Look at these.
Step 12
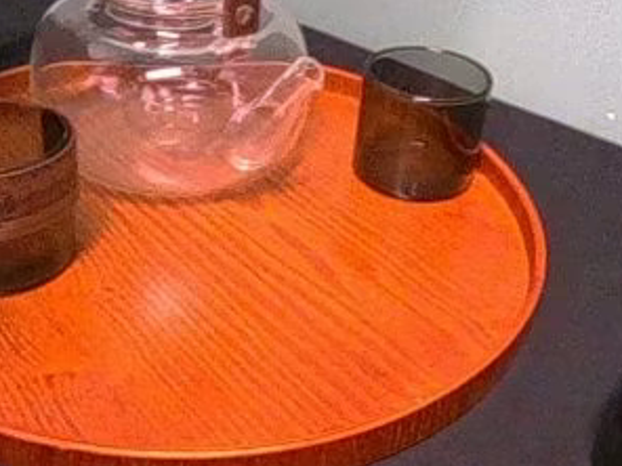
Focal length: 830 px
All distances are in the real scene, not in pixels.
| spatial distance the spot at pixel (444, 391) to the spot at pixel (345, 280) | 0.09 m |
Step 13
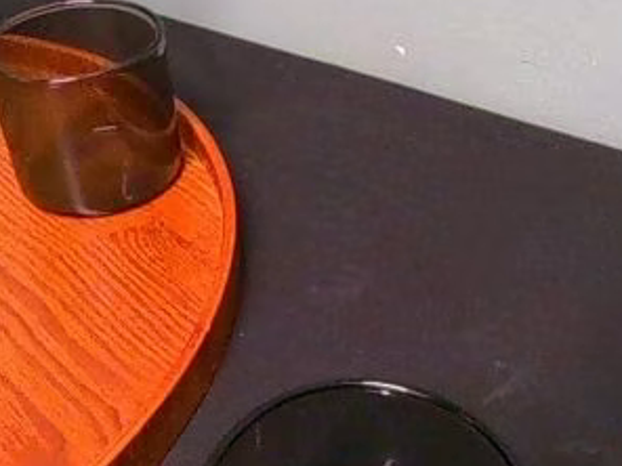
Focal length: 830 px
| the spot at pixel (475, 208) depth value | 0.33 m |
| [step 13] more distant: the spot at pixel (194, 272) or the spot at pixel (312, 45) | the spot at pixel (312, 45) |
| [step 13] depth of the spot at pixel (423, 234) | 0.32 m |
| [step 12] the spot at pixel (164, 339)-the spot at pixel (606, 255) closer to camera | the spot at pixel (164, 339) |
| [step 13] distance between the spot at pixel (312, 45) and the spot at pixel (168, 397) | 0.26 m |
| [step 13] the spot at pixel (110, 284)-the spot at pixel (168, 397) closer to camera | the spot at pixel (168, 397) |
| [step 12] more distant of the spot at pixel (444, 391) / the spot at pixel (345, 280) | the spot at pixel (345, 280) |
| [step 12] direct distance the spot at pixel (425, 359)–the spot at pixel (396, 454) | 0.05 m |
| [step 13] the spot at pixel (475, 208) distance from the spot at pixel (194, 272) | 0.11 m |
